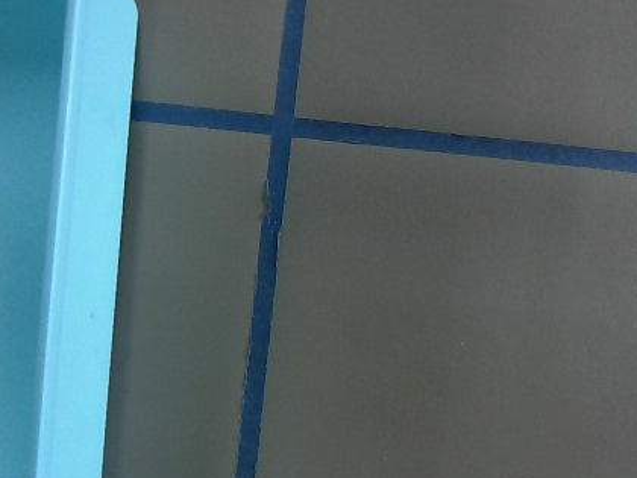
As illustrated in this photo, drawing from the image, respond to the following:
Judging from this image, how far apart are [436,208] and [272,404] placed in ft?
0.422

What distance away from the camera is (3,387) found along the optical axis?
34.9 cm

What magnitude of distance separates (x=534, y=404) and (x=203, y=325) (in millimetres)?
172

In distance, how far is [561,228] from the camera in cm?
35.3

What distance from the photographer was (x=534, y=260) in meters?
0.352

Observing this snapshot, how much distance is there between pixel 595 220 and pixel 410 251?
3.79 inches

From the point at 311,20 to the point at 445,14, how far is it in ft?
0.224

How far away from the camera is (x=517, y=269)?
1.155 ft

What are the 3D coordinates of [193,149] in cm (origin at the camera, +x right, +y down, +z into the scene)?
(-6.3, -4.5, 35.9)

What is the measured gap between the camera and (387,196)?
1.168 ft

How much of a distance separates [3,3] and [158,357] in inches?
7.58

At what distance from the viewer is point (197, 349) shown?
13.84 inches

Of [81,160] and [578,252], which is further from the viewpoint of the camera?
[578,252]

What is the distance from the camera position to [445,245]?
0.354 m

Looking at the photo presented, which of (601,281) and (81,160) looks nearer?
(81,160)

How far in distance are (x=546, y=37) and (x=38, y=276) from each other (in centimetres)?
28.3

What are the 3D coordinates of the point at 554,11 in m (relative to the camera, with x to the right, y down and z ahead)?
(0.121, -0.117, 0.362)

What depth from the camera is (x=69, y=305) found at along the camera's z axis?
245mm

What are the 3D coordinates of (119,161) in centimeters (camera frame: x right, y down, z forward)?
(-8.6, -3.3, 31.2)

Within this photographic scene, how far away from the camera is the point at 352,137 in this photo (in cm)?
35.9

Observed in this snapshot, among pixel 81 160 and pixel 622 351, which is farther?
pixel 622 351
